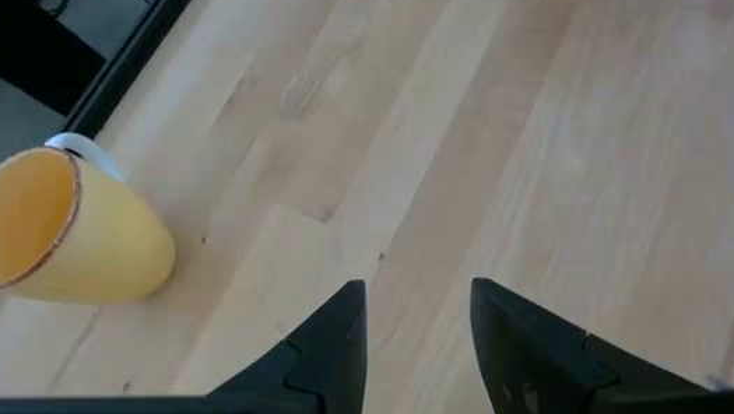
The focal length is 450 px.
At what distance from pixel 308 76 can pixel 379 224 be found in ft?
0.481

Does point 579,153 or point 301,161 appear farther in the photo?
point 301,161

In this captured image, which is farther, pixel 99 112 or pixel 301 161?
pixel 99 112

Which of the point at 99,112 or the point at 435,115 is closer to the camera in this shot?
the point at 435,115

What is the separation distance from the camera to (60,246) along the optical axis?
0.787 ft

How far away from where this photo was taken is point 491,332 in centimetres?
9.0

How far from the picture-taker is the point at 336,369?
0.216 ft

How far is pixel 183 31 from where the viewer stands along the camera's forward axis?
434 millimetres

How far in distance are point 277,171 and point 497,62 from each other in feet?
0.585

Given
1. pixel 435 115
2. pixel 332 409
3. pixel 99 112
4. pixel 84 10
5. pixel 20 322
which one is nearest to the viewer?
pixel 332 409

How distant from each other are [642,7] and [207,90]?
340 mm

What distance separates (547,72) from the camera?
1.016 feet

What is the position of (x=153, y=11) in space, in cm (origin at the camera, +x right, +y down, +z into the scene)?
(-20.6, -18.8, 43.8)

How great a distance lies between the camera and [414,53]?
348mm

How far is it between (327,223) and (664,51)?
0.249 metres

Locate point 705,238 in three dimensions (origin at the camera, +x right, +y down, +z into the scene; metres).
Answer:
(0.186, 0.017, 0.244)

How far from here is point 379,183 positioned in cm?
31.2

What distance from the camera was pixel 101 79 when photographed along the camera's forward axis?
418 mm

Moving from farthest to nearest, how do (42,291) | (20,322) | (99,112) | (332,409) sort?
(99,112)
(20,322)
(42,291)
(332,409)

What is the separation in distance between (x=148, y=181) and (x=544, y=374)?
0.370m

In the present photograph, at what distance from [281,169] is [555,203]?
0.630 feet

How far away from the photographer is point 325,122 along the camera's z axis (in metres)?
0.346

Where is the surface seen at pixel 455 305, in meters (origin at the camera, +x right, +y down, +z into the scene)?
(0.052, 0.059, 0.267)
